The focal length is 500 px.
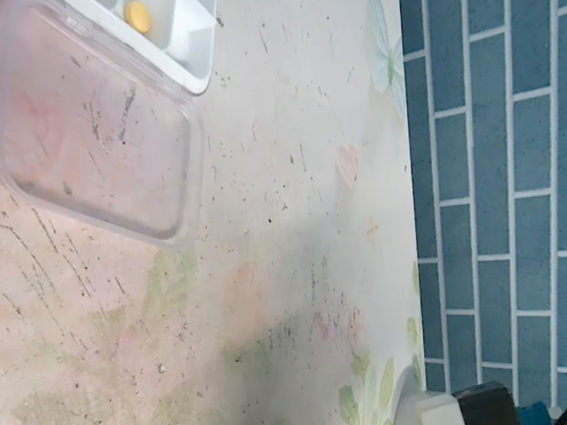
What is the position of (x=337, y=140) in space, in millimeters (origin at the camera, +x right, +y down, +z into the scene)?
(42, -49, 413)

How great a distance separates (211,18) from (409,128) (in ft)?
1.33

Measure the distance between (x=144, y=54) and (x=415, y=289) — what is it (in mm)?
406

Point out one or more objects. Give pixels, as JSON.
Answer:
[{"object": "clear lid", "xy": [97, 120]}]

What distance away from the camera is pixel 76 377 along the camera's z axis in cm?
19.7

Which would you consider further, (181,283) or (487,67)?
(487,67)

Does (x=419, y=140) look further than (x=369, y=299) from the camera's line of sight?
Yes

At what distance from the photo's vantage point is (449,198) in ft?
2.00

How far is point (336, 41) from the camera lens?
420 millimetres

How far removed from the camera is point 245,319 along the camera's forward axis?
0.960 ft

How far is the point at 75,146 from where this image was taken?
0.21 meters

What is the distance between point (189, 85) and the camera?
0.26 m

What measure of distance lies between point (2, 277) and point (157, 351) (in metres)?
0.08

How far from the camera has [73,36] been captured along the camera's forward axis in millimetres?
218

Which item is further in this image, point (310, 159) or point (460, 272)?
point (460, 272)

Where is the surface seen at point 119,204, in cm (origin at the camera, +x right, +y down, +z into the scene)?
(-7.3, -0.1, 22.7)

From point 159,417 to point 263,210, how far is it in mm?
137

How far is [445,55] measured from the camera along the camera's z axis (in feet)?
1.96
